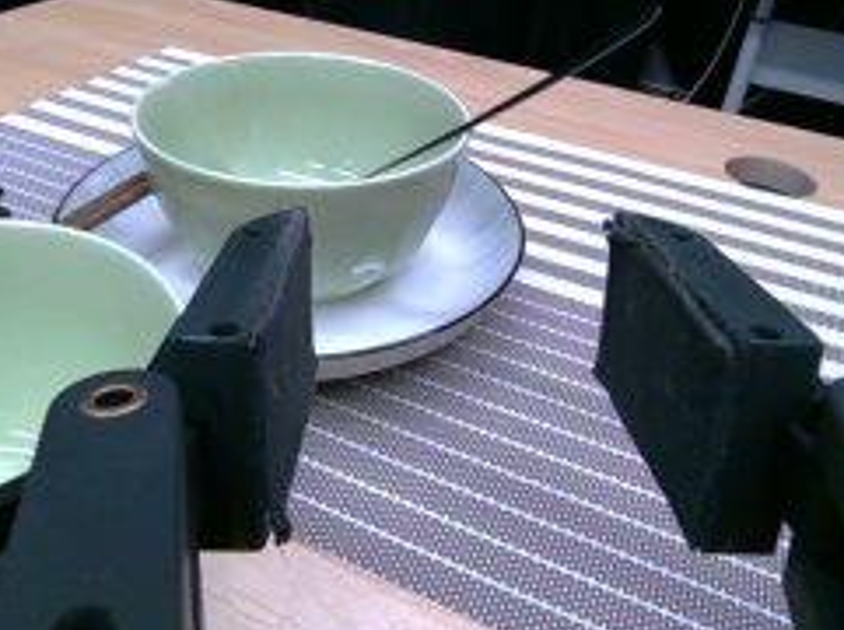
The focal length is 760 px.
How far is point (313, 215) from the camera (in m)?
0.24
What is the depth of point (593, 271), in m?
0.34
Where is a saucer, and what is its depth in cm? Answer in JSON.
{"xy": [418, 309], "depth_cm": 29.0}
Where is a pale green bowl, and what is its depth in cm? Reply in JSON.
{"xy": [260, 131], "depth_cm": 33.0}
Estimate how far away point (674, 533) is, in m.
0.22
